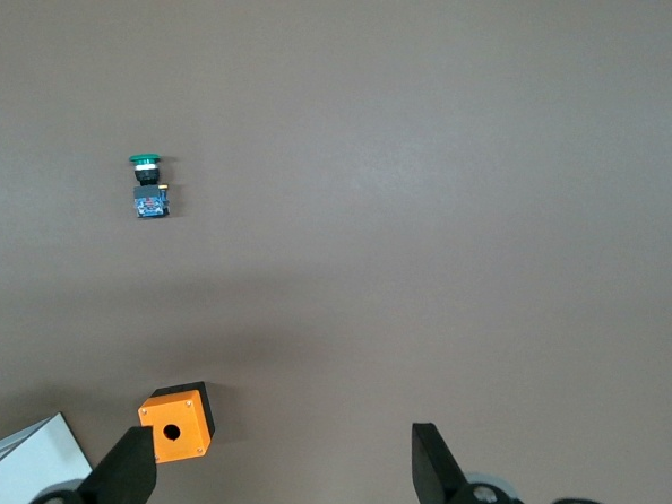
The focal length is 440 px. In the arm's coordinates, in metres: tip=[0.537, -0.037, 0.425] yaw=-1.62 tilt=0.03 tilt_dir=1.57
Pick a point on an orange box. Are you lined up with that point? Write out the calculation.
Orange box: pixel (178, 413)
Going straight down, the gripper lands at: (311, 279)
Error right in the image ≈ -0.170 m
Error up in the image ≈ -0.163 m
Image right, in the arm's axes = (cos(yaw), sin(yaw)) = (cos(-1.62), sin(-1.62)) = (-0.049, -0.999)
Image up, in the arm's axes = (-sin(yaw), cos(yaw)) = (0.999, -0.049)
Move = error right × image right + error up × image up = -0.170 × (-0.049, -0.999) + (-0.163) × (0.999, -0.049) = (-0.155, 0.178) m
New position = tip + move = (0.537, -0.037) + (-0.155, 0.178) = (0.382, 0.141) m
Distance to move = √((-0.155)² + 0.178²) = 0.236 m
Lined up (within 0.02 m)? 0.236 ≥ 0.02, so no
